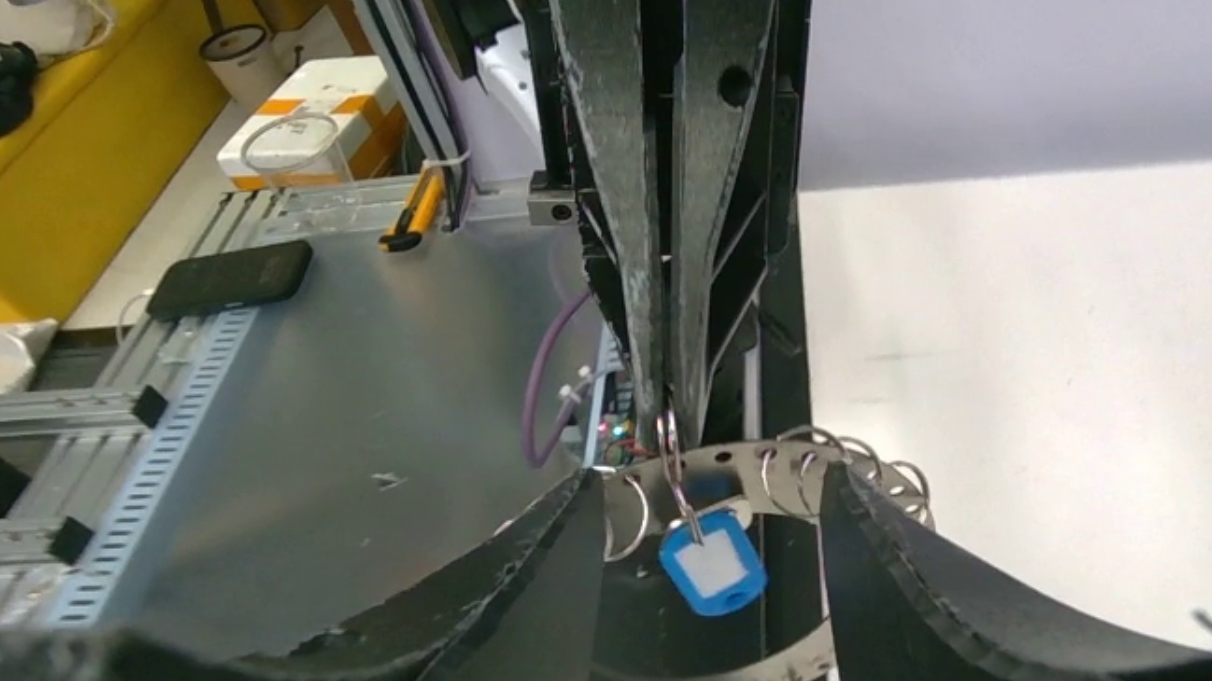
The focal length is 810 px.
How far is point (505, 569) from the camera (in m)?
0.095
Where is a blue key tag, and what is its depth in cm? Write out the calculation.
Position in the image: (714, 566)
Edge pixels: (675, 585), (751, 544)
Span in pixels = √((751 - 675)² + (585 - 544)²) = 86 px
Actual span ≈ 2.0 cm
Distance = focal length × actual span / span in pixels = 810 × 2.0 / 86 = 18.8 cm
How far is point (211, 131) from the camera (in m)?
2.433
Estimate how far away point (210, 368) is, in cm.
69.7
